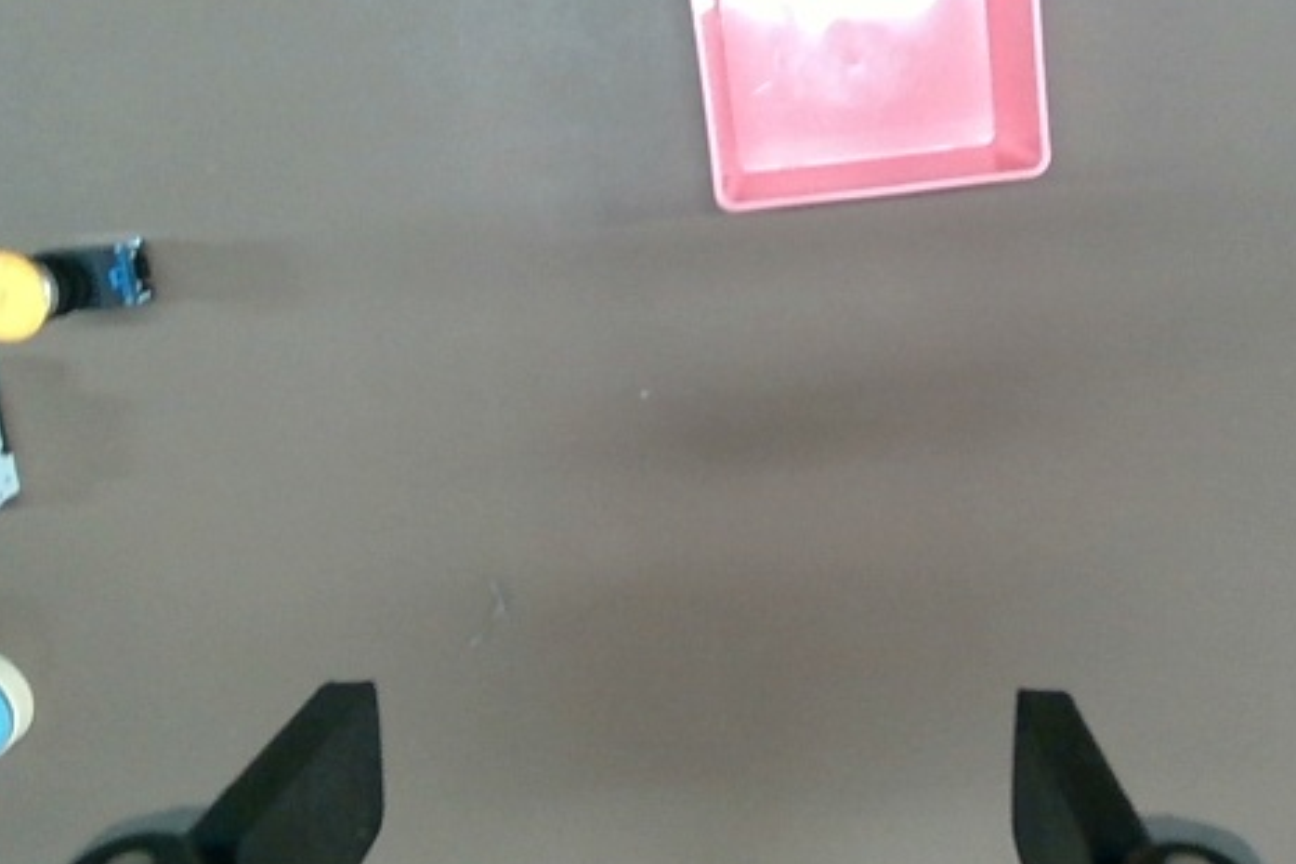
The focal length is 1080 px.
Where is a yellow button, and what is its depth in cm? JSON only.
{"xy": [6, 291], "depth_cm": 45.3}
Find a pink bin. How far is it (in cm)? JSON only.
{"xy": [868, 57], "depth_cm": 51.6}
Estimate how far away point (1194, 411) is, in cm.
55.8
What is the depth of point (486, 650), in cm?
58.1
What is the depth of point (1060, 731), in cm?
13.2
